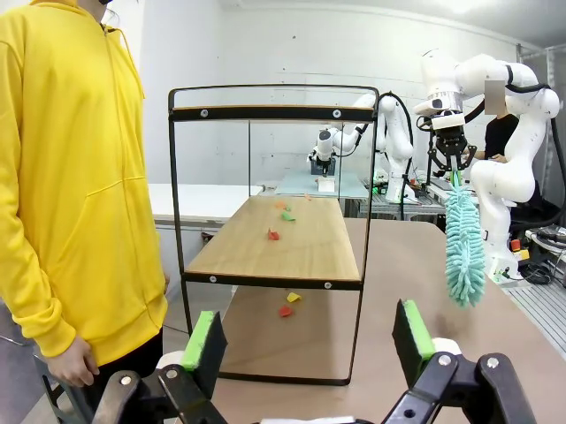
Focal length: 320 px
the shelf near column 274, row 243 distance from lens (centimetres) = 43.8
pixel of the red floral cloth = not in this picture
